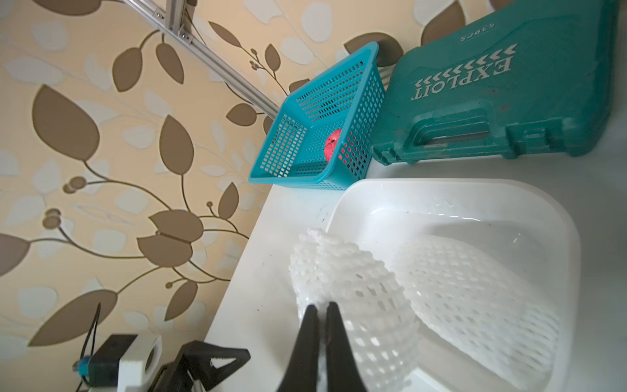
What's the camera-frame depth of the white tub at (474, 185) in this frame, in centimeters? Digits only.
20.0
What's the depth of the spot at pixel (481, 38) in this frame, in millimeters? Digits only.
273
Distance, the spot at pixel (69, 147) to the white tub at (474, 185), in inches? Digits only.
30.6
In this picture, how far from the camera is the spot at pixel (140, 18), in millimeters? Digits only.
560
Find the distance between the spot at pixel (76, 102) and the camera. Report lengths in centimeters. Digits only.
50.1
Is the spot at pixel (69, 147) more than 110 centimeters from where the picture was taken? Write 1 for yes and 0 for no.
0
